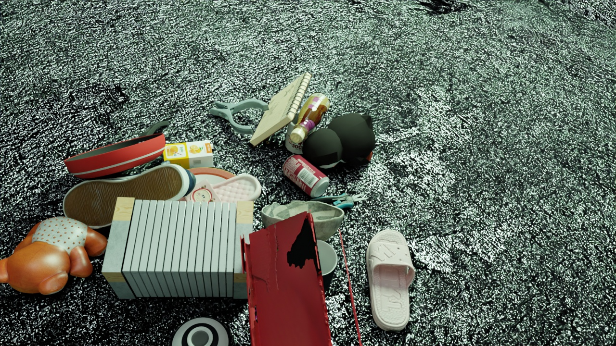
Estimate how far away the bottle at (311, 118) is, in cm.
110.8
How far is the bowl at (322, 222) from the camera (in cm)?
95.4
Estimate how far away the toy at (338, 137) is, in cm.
113.7
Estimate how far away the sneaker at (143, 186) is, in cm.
95.2
